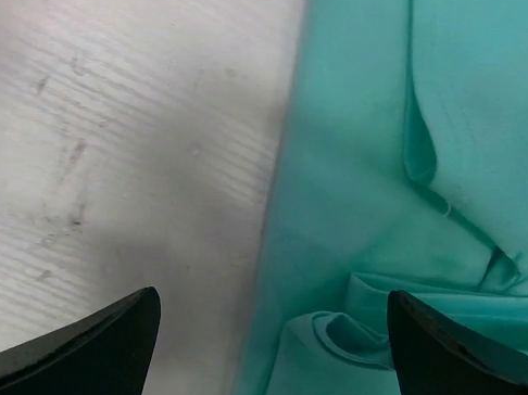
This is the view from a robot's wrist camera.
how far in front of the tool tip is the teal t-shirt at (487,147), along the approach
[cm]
It's 5.9cm.
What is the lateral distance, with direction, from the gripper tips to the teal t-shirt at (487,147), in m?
Around 0.083m to the right.
